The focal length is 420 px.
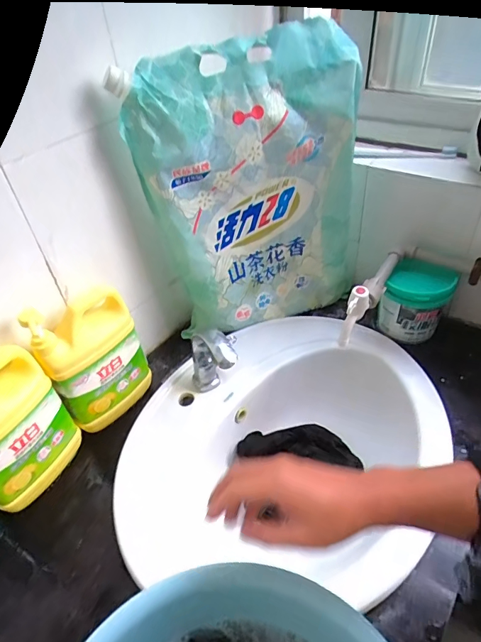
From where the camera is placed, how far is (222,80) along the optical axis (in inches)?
22.70

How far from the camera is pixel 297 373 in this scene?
0.79 m

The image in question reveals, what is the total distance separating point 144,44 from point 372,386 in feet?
3.13

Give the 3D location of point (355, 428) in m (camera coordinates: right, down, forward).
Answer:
(0.205, 0.192, 0.755)

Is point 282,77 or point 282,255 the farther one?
point 282,255

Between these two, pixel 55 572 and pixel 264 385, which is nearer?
pixel 55 572

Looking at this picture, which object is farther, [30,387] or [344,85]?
[344,85]

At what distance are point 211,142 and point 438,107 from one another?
436 millimetres

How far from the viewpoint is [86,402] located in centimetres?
64.2

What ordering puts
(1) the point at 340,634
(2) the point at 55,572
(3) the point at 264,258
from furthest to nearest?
(3) the point at 264,258 > (2) the point at 55,572 > (1) the point at 340,634

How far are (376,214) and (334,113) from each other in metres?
0.24

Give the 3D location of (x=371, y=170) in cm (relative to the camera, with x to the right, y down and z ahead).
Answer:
(23.4, -26.9, 75.8)

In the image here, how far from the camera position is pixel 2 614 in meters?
0.51

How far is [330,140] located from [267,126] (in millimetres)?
117

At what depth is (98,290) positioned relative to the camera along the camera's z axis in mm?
606

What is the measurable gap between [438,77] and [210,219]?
0.53m

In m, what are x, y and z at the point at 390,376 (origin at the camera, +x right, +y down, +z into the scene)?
(0.265, 0.098, 0.748)

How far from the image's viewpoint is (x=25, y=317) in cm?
53.5

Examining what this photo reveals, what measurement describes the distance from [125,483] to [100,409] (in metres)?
0.14

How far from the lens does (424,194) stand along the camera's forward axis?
2.423ft

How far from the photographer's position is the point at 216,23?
0.86 m

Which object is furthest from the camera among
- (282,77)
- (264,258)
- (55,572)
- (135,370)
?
(264,258)

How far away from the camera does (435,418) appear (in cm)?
70.3
